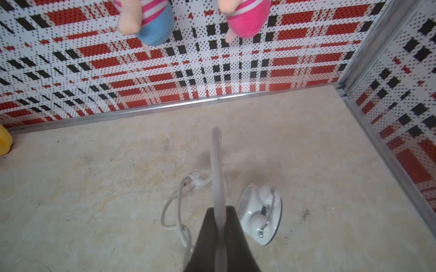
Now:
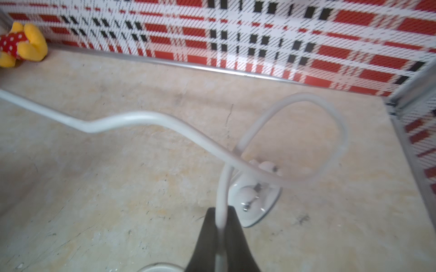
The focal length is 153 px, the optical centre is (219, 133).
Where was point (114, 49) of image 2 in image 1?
[84, 112]
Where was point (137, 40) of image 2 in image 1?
[106, 98]
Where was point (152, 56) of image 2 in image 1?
[125, 108]
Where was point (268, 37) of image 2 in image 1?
[229, 64]
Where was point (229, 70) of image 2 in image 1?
[203, 98]
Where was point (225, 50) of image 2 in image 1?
[193, 83]
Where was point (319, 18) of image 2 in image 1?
[266, 40]
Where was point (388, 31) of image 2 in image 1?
[320, 37]
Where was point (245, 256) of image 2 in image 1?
on the gripper
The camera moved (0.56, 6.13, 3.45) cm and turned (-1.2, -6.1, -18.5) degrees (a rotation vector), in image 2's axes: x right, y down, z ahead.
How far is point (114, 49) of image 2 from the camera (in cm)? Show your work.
In image 1: (84, 112)
Lens distortion: small, but non-square pixels can throw off triangulation
Depth by eye ~ 53.1 cm
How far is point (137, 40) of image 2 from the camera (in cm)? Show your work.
In image 1: (106, 98)
Lens distortion: small, but non-square pixels can throw off triangulation
Depth by eye ~ 49.1 cm
